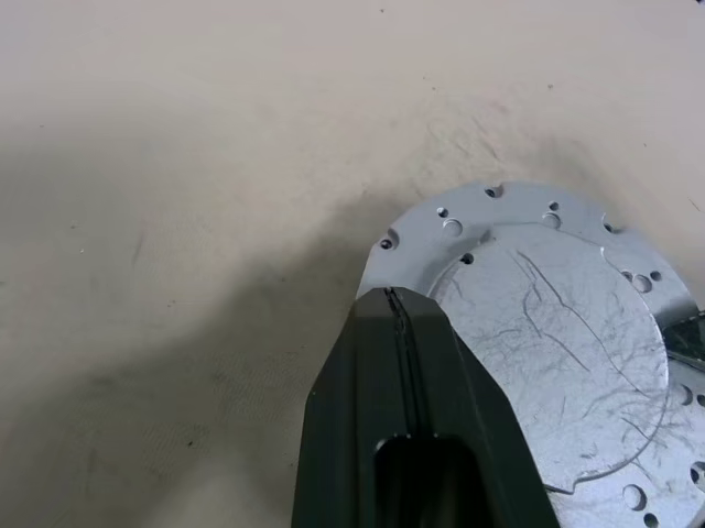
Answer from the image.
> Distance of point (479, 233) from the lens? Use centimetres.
It's roughly 11.4 centimetres from the lens.
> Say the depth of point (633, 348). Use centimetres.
10.0 centimetres.
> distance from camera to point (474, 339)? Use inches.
Around 3.9 inches.
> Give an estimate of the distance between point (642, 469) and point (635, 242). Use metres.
Estimated: 0.061 metres.
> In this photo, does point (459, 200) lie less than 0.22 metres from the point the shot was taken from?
Yes
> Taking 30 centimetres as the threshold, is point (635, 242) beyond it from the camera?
No
